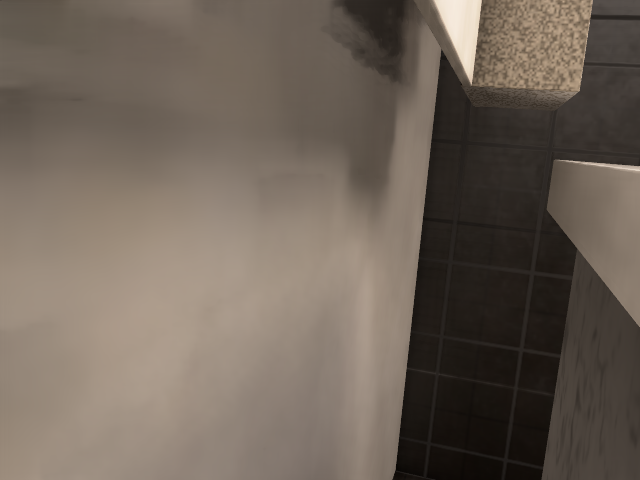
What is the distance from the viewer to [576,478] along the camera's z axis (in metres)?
0.473

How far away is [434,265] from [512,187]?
0.272 m

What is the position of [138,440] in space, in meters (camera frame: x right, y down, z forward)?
(-0.100, 0.111, 0.328)

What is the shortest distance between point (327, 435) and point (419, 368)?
84.6 centimetres

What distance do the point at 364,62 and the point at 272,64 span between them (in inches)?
11.82

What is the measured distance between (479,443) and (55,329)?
1495 millimetres

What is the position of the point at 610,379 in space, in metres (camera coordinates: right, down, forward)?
(0.195, 0.094, 0.400)

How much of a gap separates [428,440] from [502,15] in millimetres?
1251

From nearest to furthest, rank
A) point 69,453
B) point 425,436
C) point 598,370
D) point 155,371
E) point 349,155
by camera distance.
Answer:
point 69,453 → point 155,371 → point 598,370 → point 349,155 → point 425,436

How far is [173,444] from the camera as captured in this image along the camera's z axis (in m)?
0.369

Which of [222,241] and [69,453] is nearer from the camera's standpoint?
[69,453]

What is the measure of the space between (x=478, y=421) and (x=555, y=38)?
3.857 ft

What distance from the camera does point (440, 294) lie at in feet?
5.039

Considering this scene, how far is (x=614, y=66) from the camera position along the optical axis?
1.349 m

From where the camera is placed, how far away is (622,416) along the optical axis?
1.170ft

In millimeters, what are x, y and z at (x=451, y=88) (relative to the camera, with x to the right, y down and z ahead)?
(322, -371, 1458)

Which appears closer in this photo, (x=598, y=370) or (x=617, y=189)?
(x=617, y=189)

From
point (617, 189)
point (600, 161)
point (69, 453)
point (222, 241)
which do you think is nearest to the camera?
point (69, 453)

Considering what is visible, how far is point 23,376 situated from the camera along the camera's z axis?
0.238 meters

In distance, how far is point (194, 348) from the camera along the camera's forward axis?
1.246 ft

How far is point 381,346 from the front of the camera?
3.689ft

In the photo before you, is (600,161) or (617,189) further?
(600,161)

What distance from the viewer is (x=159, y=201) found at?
12.55 inches
